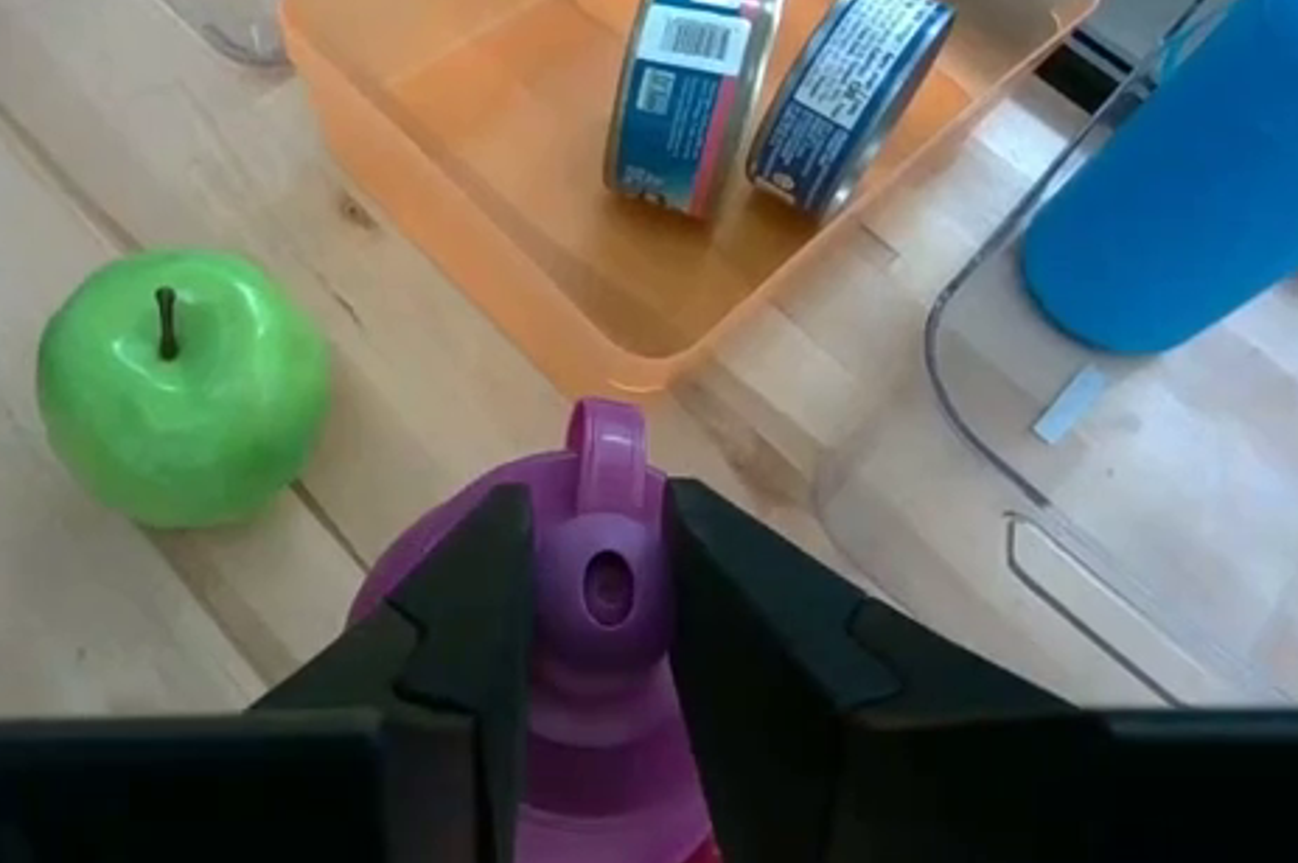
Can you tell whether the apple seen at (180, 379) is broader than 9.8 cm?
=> nope
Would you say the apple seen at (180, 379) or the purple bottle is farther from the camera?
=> apple
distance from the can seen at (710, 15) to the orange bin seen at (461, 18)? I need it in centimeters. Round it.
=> 12
